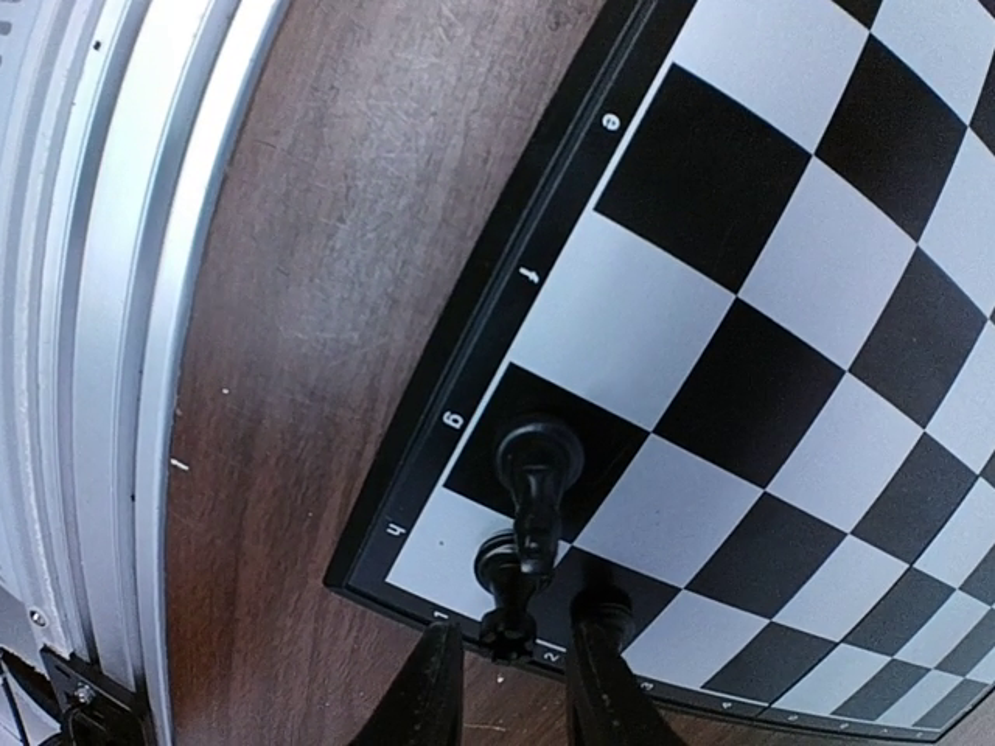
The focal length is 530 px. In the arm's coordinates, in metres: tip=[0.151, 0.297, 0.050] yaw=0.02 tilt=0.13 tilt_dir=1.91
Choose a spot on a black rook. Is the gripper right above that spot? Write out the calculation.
Black rook: pixel (506, 599)
Where the gripper would land: (514, 652)
Offset right in the picture ≈ -0.002 m
Offset up in the picture ≈ 0.009 m
Picture right, in the arm's axes = (cos(yaw), sin(yaw)) = (cos(0.02), sin(0.02)) = (1.000, 0.020)
Picture up, in the arm's axes = (-sin(yaw), cos(yaw)) = (-0.020, 1.000)
Move = offset right × picture right + offset up × picture up = -0.002 × (1.000, 0.020) + 0.009 × (-0.020, 1.000) = (-0.002, 0.009) m
Goal = tip + move = (0.151, 0.297) + (-0.002, 0.009) = (0.149, 0.306) m
Length of the move = √((-0.002)² + 0.009²) = 0.009 m
Lined up (within 0.02 m)? 0.009 < 0.02, so yes
